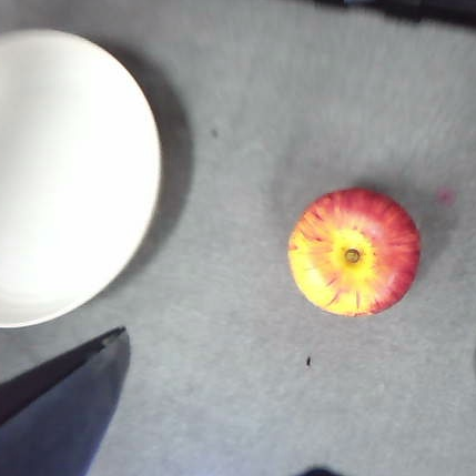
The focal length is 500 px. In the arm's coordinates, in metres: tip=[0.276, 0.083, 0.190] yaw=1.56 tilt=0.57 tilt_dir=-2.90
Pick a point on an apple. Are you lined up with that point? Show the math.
Apple: pixel (354, 252)
Going straight down, the gripper lands at: (356, 338)
Offset right in the picture ≈ 0.004 m
Offset up in the picture ≈ 0.043 m
Picture right, in the arm's axes = (cos(yaw), sin(yaw)) = (cos(1.56), sin(1.56)) = (0.011, 1.000)
Picture up, in the arm's axes = (-sin(yaw), cos(yaw)) = (-1.000, 0.011)
Move = offset right × picture right + offset up × picture up = 0.004 × (0.011, 1.000) + 0.043 × (-1.000, 0.011) = (-0.043, 0.004) m
Goal = tip + move = (0.276, 0.083) + (-0.043, 0.004) = (0.233, 0.087) m
Length of the move = √((-0.043)² + 0.004²) = 0.043 m
Lined up (within 0.02 m)? 0.043 ≥ 0.02, so no
